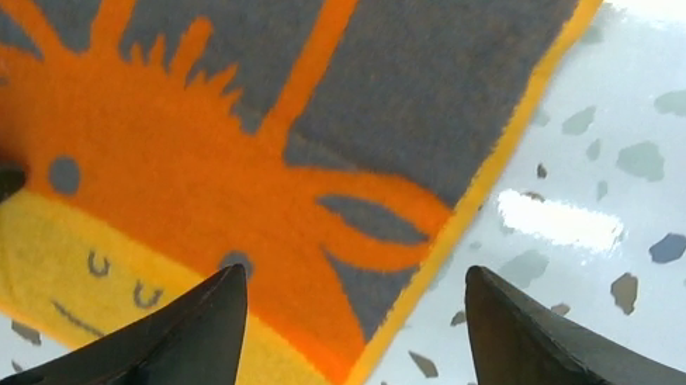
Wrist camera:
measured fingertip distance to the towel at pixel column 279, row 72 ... 0.116m
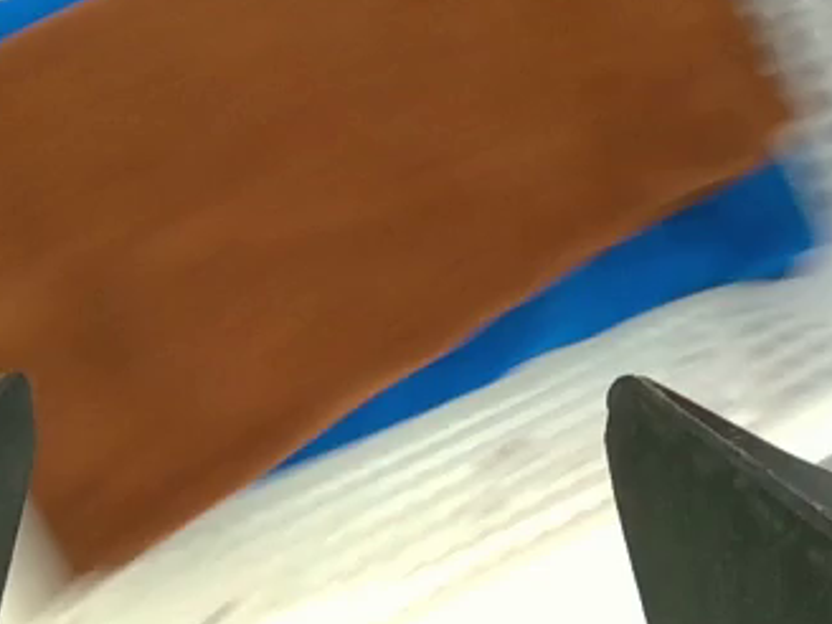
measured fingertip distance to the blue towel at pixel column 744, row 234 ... 0.236m
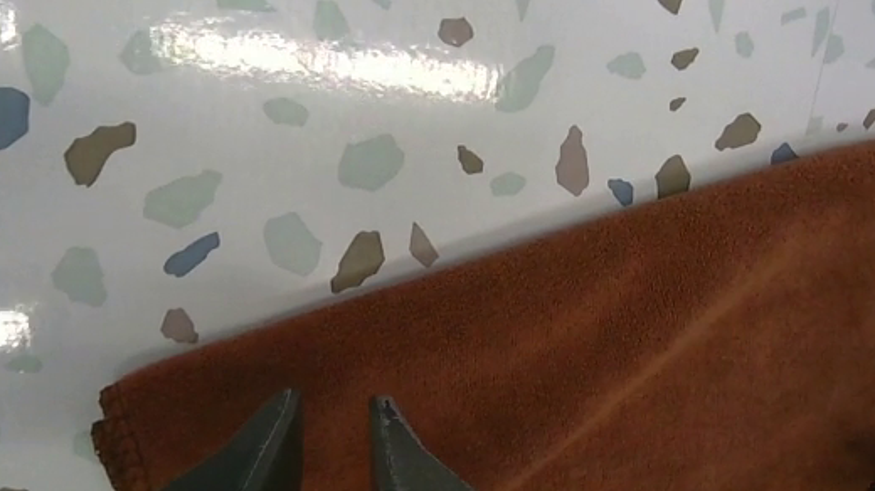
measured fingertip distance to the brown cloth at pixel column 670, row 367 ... 0.131m
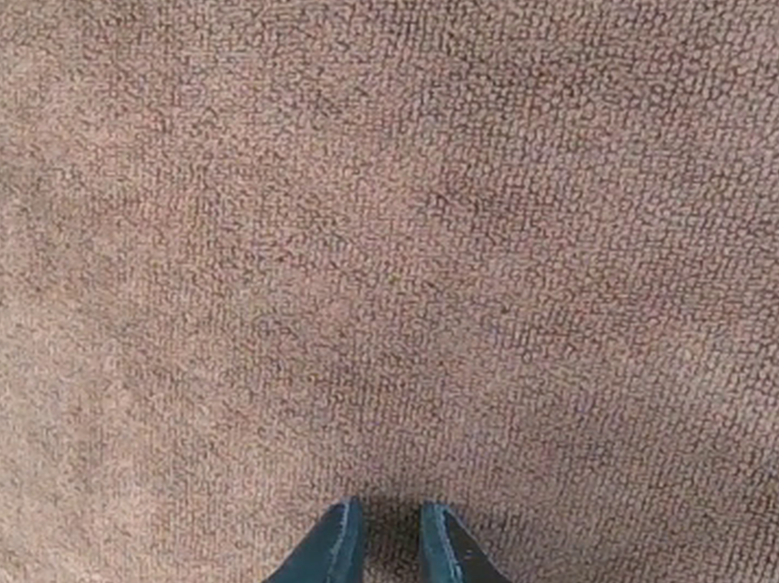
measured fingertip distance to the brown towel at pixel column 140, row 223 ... 0.066m
